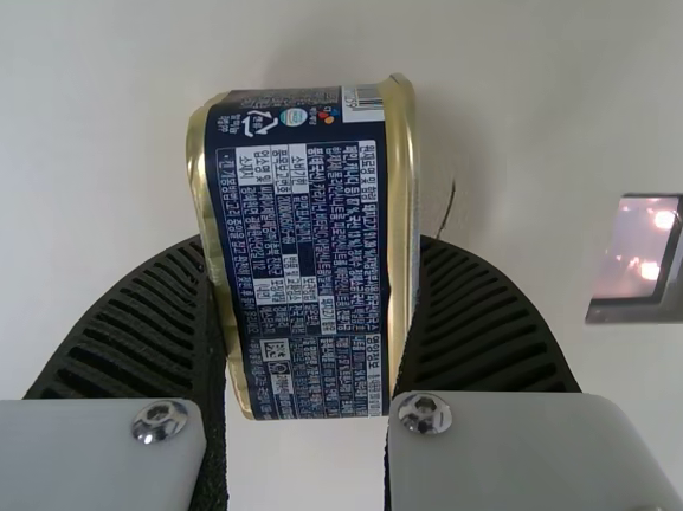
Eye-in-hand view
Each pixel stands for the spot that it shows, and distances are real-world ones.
The direct distance between the point at column 308, row 82 and the point at column 85, row 329 works out to 3.8 inches.
The direct distance between the point at column 63, row 220 and the point at column 116, row 368 works out to 4.0 inches.
The direct distance between the point at column 315, row 231 and the point at column 629, row 398 works out to 8.0 inches.
As for the point at column 308, row 82 and the point at column 116, row 368, the farther away is the point at column 308, row 82.
The range from the camera to the point at column 139, row 211 is 6.3 inches.
